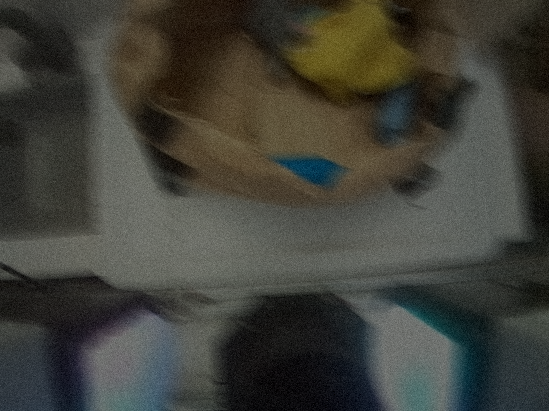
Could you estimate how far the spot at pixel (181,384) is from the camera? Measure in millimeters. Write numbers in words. Two hundred seventy-one millimetres
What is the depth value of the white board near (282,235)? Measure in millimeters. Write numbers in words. Two hundred seventy-six millimetres
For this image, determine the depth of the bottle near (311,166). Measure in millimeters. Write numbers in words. Two hundred fifty millimetres
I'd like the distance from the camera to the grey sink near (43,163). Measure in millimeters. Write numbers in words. Three hundred sixty-nine millimetres
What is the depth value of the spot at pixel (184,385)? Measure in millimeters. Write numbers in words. Two hundred seventy-one millimetres
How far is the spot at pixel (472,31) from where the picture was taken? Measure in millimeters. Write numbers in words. Two hundred seventy-five millimetres
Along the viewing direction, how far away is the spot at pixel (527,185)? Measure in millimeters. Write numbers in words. Two hundred eighty-eight millimetres
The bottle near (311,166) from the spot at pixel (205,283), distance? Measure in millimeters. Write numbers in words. One hundred fifty millimetres
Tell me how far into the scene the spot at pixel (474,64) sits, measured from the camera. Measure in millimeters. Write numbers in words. Two hundred eighty-two millimetres
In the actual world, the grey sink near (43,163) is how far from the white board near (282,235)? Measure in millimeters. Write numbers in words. Three hundred forty-five millimetres
